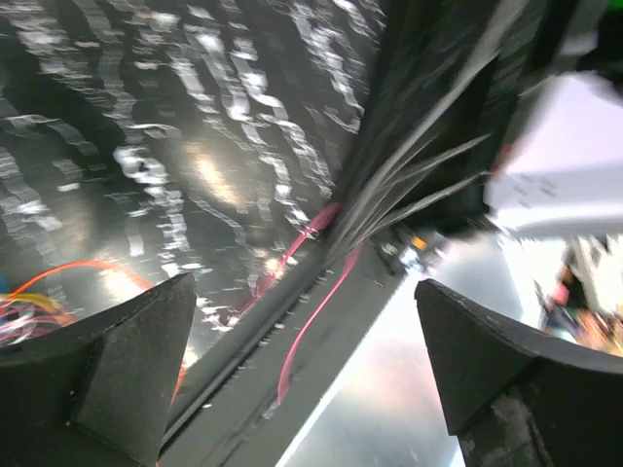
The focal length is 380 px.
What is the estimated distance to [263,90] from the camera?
0.44 metres

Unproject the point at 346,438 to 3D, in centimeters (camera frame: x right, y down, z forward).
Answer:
(4.4, 26.7, 49.9)

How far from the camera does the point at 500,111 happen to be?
0.14 meters

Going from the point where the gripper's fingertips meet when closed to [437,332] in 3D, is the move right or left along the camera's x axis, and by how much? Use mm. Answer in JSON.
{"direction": "right", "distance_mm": 44}

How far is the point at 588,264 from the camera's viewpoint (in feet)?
3.84

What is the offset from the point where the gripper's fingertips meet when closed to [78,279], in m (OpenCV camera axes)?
(-0.192, 0.016, 0.162)

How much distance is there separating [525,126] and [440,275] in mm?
549

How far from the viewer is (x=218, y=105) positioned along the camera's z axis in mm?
403

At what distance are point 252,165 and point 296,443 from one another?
0.33m

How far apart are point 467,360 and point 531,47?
0.353 ft

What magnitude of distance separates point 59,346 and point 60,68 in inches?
12.82

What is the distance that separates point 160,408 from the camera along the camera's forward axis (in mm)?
113

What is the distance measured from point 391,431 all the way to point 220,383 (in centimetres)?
30.6

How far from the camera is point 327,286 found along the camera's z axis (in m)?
0.49

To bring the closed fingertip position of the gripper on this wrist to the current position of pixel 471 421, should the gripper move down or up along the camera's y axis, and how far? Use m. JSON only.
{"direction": "down", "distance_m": 0.030}

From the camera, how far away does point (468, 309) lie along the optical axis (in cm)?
10.8

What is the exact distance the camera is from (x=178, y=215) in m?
0.37

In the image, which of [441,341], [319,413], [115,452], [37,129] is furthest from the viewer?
[319,413]

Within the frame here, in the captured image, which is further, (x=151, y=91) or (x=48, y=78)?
(x=151, y=91)

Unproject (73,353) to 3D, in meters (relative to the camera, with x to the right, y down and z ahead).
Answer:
(-0.045, 0.022, 0.070)

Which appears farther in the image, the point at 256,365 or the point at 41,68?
the point at 256,365

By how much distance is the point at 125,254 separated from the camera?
13.20 inches

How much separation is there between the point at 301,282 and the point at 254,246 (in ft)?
0.27

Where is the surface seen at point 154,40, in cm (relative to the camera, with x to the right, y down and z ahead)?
(-15.2, -18.9, 36.0)

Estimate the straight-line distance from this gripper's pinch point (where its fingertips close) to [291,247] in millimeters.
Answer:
311

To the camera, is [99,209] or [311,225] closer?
[99,209]

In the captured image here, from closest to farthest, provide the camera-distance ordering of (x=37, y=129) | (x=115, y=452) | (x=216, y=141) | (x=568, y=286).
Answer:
1. (x=115, y=452)
2. (x=37, y=129)
3. (x=216, y=141)
4. (x=568, y=286)
